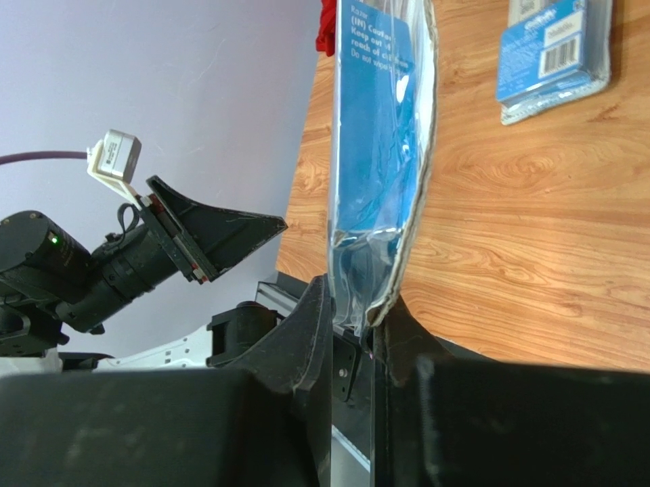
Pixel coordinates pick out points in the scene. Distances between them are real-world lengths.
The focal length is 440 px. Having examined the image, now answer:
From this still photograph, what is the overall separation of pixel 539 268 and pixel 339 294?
0.27 m

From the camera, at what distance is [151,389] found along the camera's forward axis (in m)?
0.03

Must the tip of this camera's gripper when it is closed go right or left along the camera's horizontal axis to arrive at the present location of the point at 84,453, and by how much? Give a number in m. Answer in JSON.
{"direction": "left", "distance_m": 0.026}

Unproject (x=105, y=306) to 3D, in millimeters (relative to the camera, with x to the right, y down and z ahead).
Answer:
(-196, 56, 401)

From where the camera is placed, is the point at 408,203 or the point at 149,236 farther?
the point at 149,236

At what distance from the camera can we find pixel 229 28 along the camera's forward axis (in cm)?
80.9

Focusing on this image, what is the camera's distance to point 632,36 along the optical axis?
0.30 m

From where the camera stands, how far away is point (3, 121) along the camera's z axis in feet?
2.26

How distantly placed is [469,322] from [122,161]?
1.114ft

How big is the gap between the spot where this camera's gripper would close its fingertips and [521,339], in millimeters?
248

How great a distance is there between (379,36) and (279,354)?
8.3 cm

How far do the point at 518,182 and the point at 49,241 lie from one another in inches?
15.02

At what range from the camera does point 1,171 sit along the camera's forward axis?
69.4 centimetres

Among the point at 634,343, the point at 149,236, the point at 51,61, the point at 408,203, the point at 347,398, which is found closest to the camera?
the point at 408,203

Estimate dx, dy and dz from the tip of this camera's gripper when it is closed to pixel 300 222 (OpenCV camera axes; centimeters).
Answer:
(-5.0, -5.3, 62.2)

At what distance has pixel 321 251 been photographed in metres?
0.68

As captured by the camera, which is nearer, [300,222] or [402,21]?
[402,21]

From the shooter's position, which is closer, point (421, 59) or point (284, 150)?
point (421, 59)

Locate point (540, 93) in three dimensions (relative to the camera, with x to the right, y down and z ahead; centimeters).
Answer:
(17.7, -12.3, 34.6)

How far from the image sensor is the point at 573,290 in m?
0.31

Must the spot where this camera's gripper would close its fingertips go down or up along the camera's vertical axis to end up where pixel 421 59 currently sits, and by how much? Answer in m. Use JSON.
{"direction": "up", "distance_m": 0.064}

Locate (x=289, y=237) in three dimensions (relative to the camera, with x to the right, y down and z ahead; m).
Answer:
(-0.063, -0.012, 0.804)

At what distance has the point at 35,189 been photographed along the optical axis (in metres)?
0.72

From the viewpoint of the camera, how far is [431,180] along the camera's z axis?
47.3cm

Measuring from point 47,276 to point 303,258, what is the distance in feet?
1.38

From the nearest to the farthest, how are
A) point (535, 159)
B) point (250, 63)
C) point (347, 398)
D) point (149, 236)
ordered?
point (535, 159), point (149, 236), point (347, 398), point (250, 63)

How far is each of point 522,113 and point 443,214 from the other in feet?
0.41
